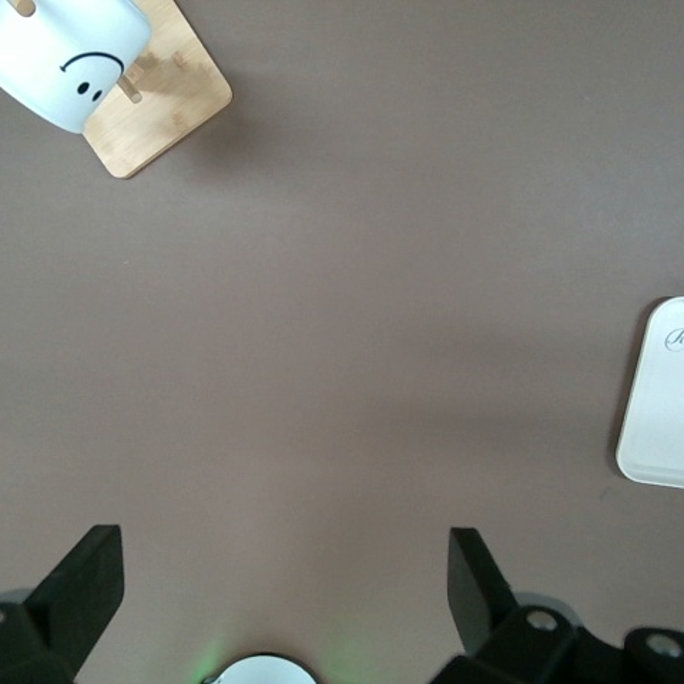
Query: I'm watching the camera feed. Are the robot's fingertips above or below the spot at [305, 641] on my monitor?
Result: Above.
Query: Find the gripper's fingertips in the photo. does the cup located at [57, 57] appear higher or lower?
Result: Higher.
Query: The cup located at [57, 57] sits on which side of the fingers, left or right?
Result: Left.
